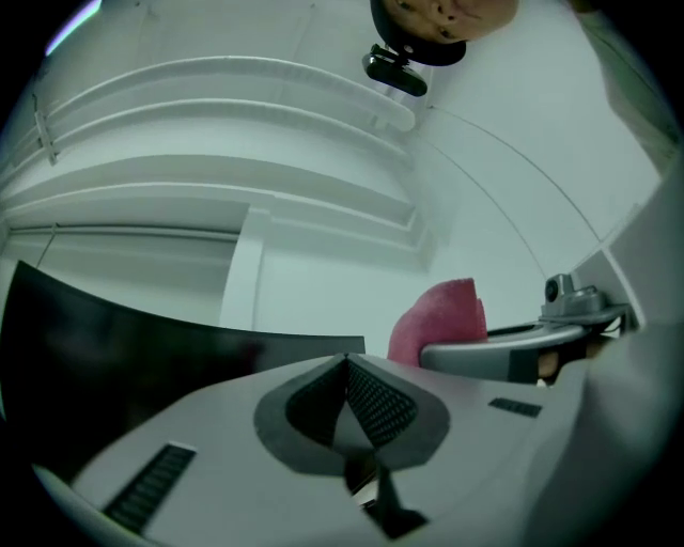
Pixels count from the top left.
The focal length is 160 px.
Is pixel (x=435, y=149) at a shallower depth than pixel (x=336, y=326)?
no
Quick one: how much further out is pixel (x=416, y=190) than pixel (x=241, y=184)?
0.364 m
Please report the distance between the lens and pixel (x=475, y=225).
0.704 m
